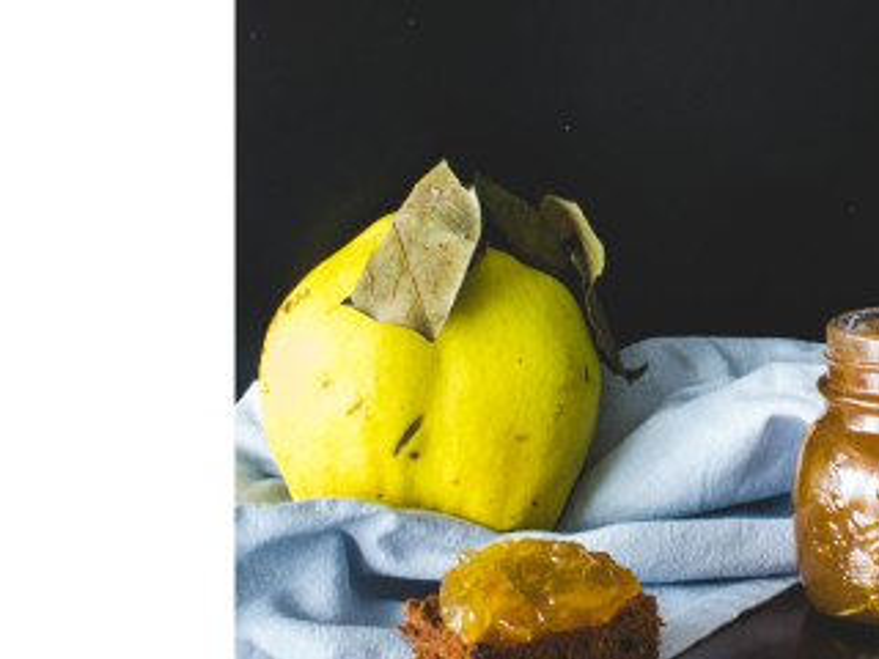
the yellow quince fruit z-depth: 79 cm.
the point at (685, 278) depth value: 94 cm.
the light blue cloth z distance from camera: 81 cm.
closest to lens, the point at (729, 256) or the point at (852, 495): The point at (852, 495).
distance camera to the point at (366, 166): 90 cm.
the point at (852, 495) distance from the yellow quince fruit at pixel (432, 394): 14 cm.
